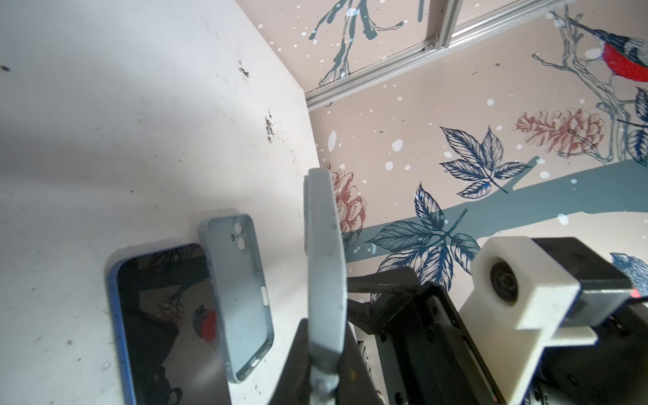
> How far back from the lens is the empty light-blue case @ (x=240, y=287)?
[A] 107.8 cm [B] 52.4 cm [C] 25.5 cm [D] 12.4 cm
[C] 25.5 cm
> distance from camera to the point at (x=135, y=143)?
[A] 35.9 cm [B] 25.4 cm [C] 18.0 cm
[C] 18.0 cm
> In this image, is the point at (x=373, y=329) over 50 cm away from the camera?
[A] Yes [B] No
[B] No
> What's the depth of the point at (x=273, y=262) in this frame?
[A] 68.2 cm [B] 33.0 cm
[B] 33.0 cm
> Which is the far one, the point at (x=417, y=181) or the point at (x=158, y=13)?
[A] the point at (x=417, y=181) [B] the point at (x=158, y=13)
[A] the point at (x=417, y=181)
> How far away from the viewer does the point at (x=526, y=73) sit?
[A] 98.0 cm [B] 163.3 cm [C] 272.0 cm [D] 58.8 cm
[D] 58.8 cm
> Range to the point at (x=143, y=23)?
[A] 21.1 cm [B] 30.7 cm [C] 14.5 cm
[A] 21.1 cm
